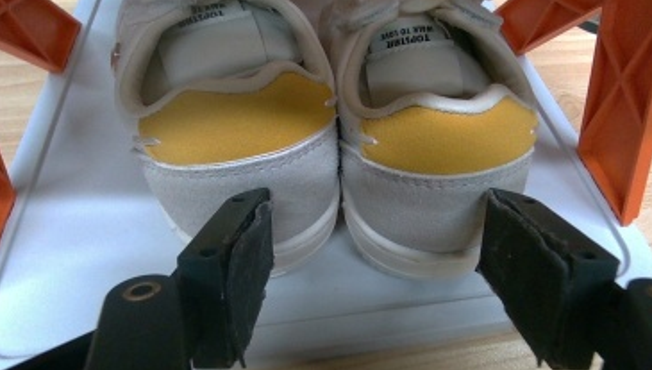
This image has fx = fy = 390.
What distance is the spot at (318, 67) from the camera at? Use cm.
Approximately 9.7 cm
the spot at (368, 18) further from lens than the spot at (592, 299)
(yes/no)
Yes
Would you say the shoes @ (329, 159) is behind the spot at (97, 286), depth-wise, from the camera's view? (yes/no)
No
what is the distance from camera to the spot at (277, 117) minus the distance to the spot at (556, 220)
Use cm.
Approximately 2.4 cm
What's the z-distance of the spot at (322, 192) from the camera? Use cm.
Approximately 10.1 cm
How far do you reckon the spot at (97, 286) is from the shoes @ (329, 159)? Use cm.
Approximately 9.5 cm
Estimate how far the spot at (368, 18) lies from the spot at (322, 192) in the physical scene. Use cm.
Approximately 4.6 cm
